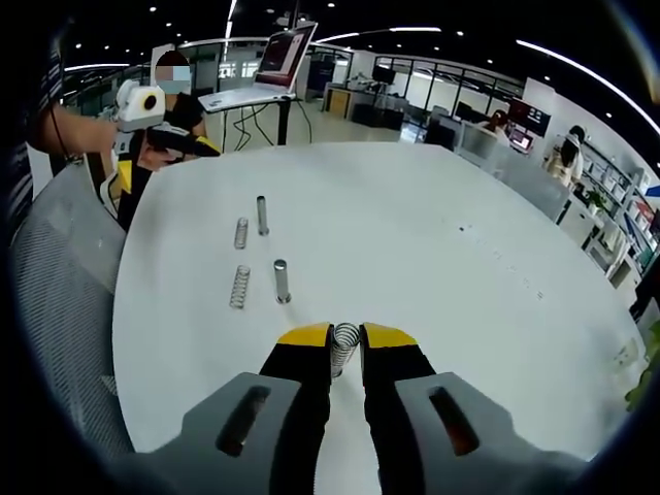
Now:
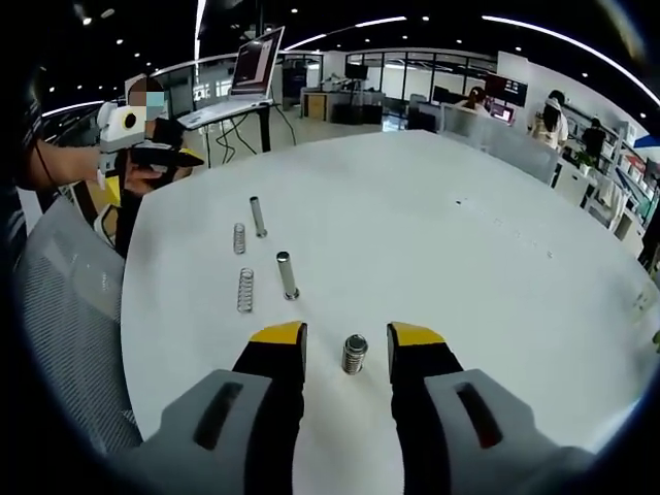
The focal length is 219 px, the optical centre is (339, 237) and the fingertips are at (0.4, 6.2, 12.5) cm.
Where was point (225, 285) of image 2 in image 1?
[220, 278]
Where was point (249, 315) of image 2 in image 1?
[240, 311]
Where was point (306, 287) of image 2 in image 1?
[298, 291]
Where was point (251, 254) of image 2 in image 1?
[250, 250]
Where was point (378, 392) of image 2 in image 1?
[354, 396]
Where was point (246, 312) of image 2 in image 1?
[237, 308]
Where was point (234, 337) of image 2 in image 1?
[224, 332]
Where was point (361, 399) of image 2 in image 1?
[337, 402]
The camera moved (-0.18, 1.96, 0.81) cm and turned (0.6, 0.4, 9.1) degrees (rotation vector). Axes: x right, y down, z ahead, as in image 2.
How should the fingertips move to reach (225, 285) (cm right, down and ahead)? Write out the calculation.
Match in image 1: (220, 278)
Lens distortion: too large to triangulate
Depth by eye ≈ 23.2 cm
Right of the camera ≈ -13.6 cm
Down from the camera ≈ 5.7 cm
Offset = (right, down, depth) - fingertips = (-13.6, 5.7, 23.2) - (0.4, 6.2, 12.5) = (-14.0, -0.5, 10.7) cm
Between the fingers? no
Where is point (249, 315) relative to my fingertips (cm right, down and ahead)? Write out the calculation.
Match in image 1: (240, 311)
Lens distortion: too large to triangulate
Depth by eye ≈ 20.2 cm
Right of the camera ≈ -9.3 cm
Down from the camera ≈ 8.0 cm
Offset = (right, down, depth) - fingertips = (-9.3, 8.0, 20.2) - (0.4, 6.2, 12.5) = (-9.7, 1.8, 7.7) cm
Between the fingers? no
